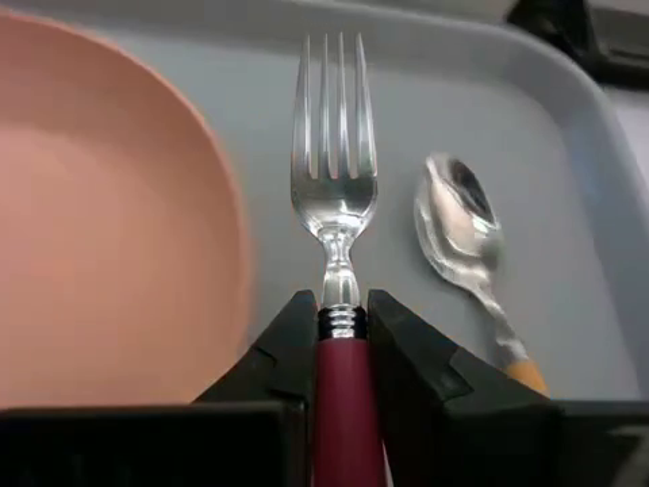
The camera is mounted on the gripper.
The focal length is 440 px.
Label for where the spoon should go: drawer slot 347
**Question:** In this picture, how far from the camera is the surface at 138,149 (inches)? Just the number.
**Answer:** 8.8

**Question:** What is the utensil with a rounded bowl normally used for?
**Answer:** It is used for scooping, stirring or eating food.

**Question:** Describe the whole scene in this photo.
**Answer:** A black gripper holds a silver fork by its dark red handle above a grey tray. A round peach-coloured plate is on the left, and a silver spoon with an orange-yellow handle lies on the right.

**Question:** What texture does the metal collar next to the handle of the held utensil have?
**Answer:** Ridged rings

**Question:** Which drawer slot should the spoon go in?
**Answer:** Drawer slot 347

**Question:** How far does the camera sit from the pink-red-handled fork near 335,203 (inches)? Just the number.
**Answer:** 4.4

